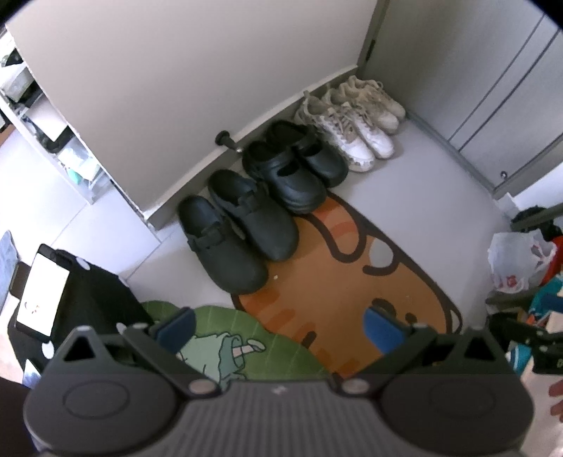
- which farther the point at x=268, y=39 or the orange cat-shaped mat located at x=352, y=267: The orange cat-shaped mat located at x=352, y=267
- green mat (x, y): x=225, y=330
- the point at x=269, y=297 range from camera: 58.5 cm
